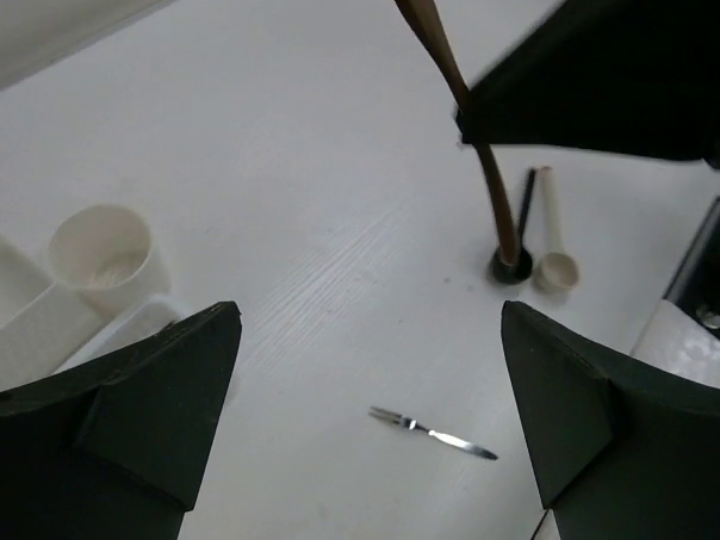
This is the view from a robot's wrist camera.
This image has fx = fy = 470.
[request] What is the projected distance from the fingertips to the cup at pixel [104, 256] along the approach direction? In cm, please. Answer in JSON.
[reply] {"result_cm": 19.2}
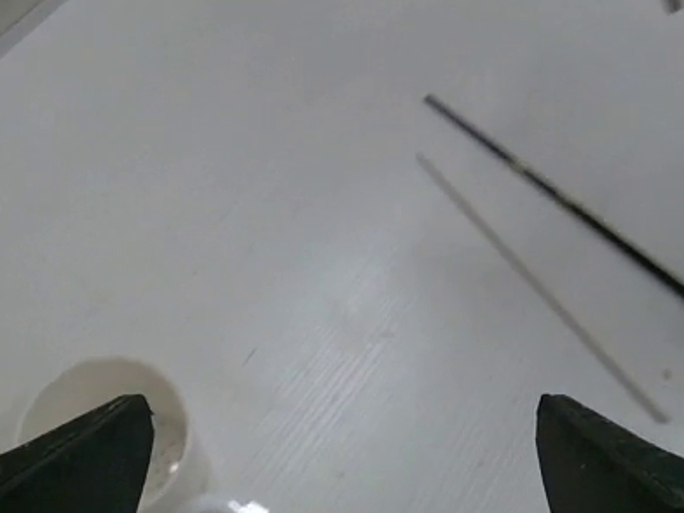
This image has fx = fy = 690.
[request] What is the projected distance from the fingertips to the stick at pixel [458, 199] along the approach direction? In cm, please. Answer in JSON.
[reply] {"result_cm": 27.3}
